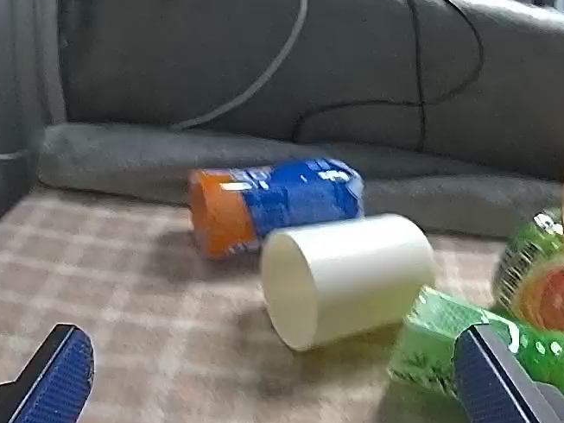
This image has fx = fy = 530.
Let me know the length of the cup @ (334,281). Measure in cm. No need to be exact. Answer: 11 cm
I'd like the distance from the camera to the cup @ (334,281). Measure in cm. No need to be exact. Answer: 29 cm
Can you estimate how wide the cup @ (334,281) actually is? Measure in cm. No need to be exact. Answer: 7 cm
